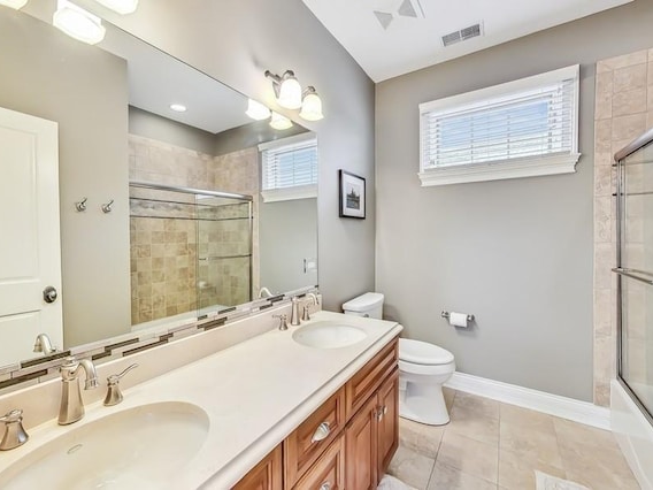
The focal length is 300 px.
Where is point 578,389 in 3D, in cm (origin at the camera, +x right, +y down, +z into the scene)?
(173, 99, 212)

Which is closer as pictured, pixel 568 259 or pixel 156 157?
pixel 156 157

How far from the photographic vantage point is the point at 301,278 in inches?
75.0

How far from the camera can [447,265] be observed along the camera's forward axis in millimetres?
2548

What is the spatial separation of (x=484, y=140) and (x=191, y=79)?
213 cm

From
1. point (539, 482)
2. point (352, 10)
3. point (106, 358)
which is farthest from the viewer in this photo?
point (352, 10)

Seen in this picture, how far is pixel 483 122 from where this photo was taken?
2385 millimetres

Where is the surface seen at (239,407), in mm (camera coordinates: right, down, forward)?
(-244, 455, 831)

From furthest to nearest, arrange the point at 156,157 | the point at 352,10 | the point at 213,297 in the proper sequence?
the point at 352,10 → the point at 213,297 → the point at 156,157

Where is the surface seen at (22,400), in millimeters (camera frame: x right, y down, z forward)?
(-750, 384, 714)

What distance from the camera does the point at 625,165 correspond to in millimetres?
1929

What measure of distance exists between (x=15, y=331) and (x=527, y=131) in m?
2.90

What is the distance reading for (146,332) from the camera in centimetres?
103

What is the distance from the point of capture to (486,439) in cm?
191

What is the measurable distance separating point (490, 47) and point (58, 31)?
269 cm

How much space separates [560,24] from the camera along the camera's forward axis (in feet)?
6.97

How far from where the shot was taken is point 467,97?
240 cm

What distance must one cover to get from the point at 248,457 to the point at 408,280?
225cm

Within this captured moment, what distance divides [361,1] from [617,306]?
2.54 m

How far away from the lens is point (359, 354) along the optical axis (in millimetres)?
1238

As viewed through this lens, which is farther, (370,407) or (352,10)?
(352,10)

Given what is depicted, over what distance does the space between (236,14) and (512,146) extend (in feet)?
6.69

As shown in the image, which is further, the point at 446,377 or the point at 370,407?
the point at 446,377
